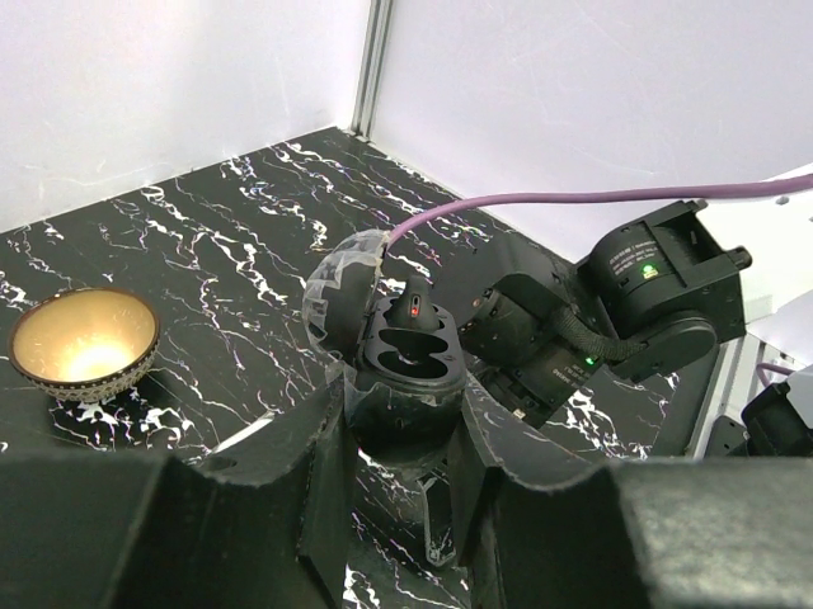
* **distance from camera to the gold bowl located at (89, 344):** 44.9 cm
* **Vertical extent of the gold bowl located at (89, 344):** 6.1 cm
